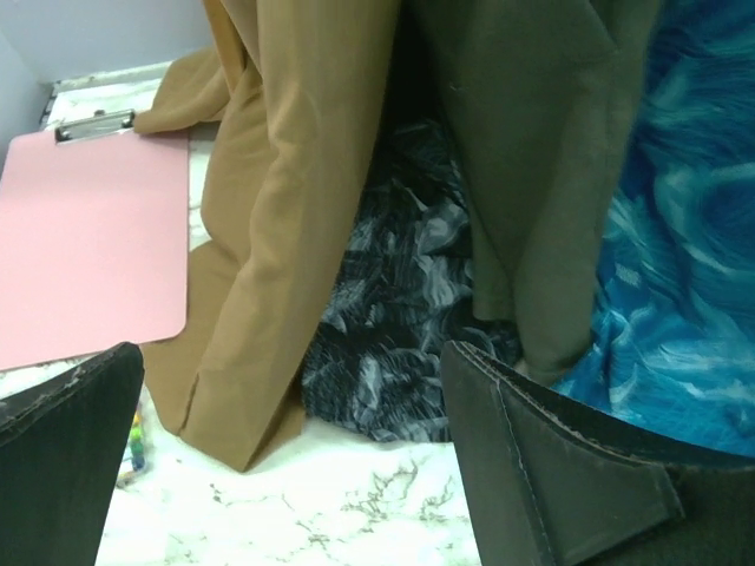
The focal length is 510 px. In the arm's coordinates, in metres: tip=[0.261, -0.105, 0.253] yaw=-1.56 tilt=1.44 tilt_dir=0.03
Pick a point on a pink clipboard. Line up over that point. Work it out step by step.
Pink clipboard: at (79, 291)
Where the gripper would land: (346, 501)
Gap right in the image ≈ -0.241 m
Gap up in the image ≈ 0.188 m
Image right, in the arm's axes = (cos(yaw), sin(yaw)) = (cos(-1.56), sin(-1.56)) = (0.011, -1.000)
Image up, in the arm's axes = (-sin(yaw), cos(yaw)) = (1.000, 0.011)
Move = gap right × image right + gap up × image up = -0.241 × (0.011, -1.000) + 0.188 × (1.000, 0.011) = (0.185, 0.243) m
Goal = tip + move = (0.261, -0.105) + (0.185, 0.243) = (0.446, 0.138) m
Length of the move = √(0.185² + 0.243²) = 0.305 m
Lined up already (within 0.02 m)? 0.305 ≥ 0.02, so no
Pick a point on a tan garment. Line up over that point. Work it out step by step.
Tan garment: at (290, 76)
Where the gripper would land: (346, 501)
Gap right in the image ≈ 0.001 m
Gap up in the image ≈ 0.090 m
Image right, in the arm's axes = (cos(yaw), sin(yaw)) = (cos(-1.56), sin(-1.56)) = (0.011, -1.000)
Image up, in the arm's axes = (-sin(yaw), cos(yaw)) = (1.000, 0.011)
Move = gap right × image right + gap up × image up = 0.001 × (0.011, -1.000) + 0.090 × (1.000, 0.011) = (0.090, 0.000) m
Goal = tip + move = (0.261, -0.105) + (0.090, 0.000) = (0.351, -0.105) m
Length of the move = √(0.090² + 0.000²) = 0.090 m
Lined up already (within 0.02 m)? 0.090 ≥ 0.02, so no
